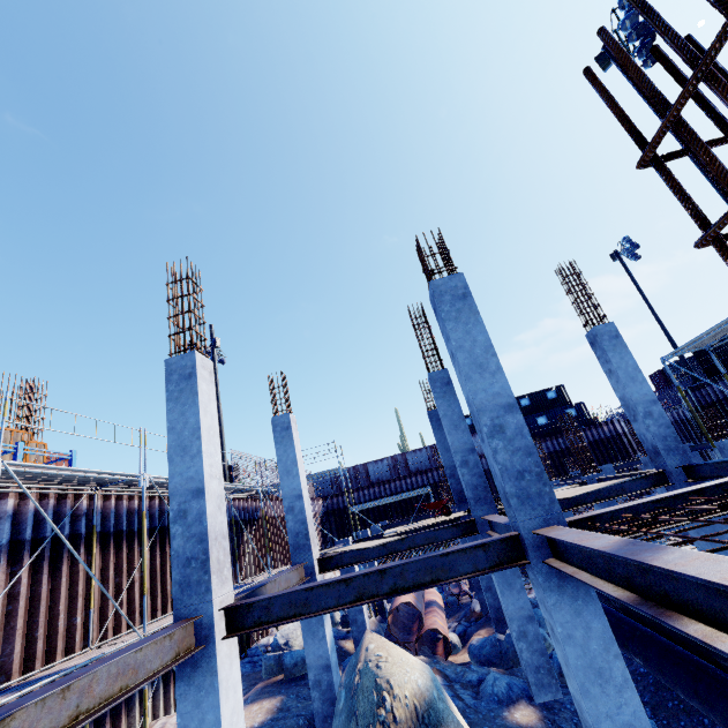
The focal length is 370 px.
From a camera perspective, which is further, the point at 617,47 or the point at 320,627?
the point at 320,627

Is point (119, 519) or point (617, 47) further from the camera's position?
point (119, 519)

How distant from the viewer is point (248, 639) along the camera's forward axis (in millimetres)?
16418

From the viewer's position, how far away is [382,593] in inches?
204

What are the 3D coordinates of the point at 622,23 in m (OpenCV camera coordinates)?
(8.82, -11.61, 12.53)

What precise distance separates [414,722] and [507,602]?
14.2ft

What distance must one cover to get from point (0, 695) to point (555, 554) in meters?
9.96

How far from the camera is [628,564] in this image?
9.51 ft

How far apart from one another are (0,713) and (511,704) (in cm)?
1033

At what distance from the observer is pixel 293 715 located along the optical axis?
31.4 ft

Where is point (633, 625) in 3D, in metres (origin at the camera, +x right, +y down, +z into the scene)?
(5.66, 5.49, 7.72)

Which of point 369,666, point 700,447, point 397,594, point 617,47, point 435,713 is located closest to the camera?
point 617,47

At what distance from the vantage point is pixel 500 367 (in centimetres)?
576

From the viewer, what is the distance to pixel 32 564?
8.76 m

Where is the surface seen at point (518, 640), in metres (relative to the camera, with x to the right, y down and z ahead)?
(3.58, 6.42, 8.55)

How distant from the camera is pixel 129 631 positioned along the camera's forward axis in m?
10.5

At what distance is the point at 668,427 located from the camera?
9596 mm

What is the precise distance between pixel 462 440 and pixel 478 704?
6290mm

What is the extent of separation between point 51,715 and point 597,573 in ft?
16.5

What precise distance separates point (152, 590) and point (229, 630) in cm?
897

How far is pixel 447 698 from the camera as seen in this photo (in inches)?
236

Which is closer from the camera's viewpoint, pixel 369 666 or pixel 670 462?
pixel 369 666

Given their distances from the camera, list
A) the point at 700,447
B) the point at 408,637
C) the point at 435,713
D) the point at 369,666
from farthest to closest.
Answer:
the point at 700,447, the point at 408,637, the point at 369,666, the point at 435,713
